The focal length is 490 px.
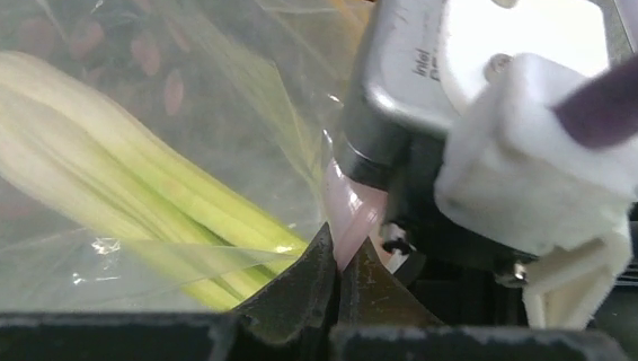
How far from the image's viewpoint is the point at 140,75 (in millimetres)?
388

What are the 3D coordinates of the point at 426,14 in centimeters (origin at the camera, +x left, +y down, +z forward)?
(-1.8, -2.7, 7.8)

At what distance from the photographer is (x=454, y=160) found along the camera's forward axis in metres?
0.070

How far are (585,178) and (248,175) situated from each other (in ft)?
1.193

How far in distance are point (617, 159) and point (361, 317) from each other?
0.148 feet

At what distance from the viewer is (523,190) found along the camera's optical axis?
6.8cm

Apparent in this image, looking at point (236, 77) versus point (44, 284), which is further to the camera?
point (236, 77)

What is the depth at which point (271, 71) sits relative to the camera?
1.393 ft

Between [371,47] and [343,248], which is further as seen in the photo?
[343,248]

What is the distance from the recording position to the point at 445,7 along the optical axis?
0.079 metres

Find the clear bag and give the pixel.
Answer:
(61, 35)

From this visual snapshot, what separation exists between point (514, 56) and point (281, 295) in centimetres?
5.7

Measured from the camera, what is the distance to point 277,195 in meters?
0.422

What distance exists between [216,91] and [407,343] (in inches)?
15.50

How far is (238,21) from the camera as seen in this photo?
1.367 ft

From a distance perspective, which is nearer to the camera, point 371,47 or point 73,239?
point 371,47

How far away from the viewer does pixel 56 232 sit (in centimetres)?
36.6

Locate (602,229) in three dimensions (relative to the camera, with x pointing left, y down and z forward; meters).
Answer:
(-0.044, 0.008, 0.072)
